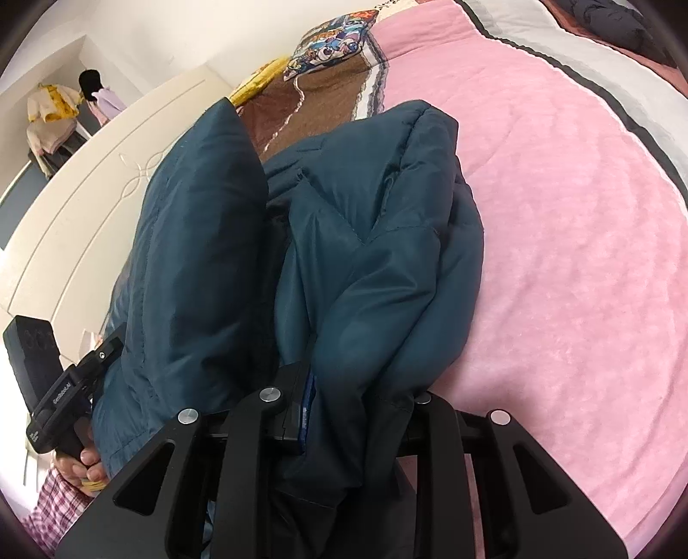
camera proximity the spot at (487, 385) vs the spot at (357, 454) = The spot at (357, 454)
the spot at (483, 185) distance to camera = 18.4 cm
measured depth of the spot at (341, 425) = 8.0 cm
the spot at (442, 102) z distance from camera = 28.3 cm
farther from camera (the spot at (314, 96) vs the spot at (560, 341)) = The spot at (314, 96)
